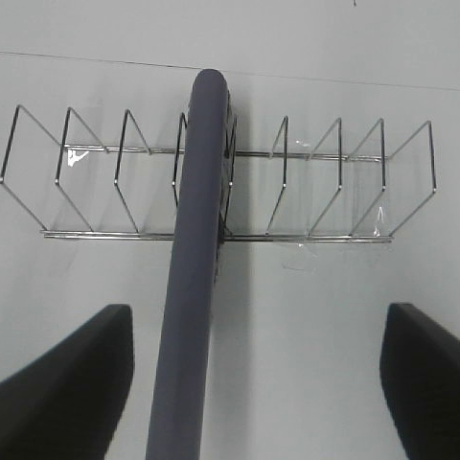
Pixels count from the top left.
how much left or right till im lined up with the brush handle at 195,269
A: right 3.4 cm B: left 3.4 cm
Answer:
B
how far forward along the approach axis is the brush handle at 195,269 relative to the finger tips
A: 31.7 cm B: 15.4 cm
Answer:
B
